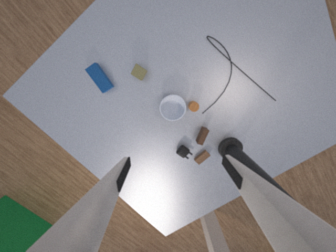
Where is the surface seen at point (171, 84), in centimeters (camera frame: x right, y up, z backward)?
(0.9, 13.6, -43.5)

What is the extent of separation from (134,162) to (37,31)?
4.559 feet

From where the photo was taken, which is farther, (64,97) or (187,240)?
(187,240)

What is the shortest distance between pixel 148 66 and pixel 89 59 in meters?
0.178

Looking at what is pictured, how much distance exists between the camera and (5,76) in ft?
3.794

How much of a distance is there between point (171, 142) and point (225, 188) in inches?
13.05

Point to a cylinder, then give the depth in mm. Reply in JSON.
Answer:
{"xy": [193, 106], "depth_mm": 431}

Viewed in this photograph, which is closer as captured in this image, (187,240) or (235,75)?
(235,75)

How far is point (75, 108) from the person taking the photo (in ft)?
1.472

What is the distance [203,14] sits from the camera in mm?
376

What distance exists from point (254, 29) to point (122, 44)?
394 millimetres

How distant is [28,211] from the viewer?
1.643 metres

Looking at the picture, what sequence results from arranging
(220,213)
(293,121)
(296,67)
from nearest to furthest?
(296,67)
(293,121)
(220,213)

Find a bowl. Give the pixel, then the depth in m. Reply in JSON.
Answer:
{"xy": [173, 108], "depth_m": 0.456}

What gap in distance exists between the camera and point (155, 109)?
1.508 feet

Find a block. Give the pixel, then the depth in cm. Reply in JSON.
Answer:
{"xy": [138, 72], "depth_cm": 38.7}

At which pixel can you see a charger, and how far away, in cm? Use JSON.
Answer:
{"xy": [183, 152], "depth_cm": 49.1}

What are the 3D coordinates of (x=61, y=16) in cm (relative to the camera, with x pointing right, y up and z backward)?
(-83.1, 85.6, -103.3)

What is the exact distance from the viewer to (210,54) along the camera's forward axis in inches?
16.15

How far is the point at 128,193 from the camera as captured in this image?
1.890 ft

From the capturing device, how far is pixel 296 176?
1639 millimetres
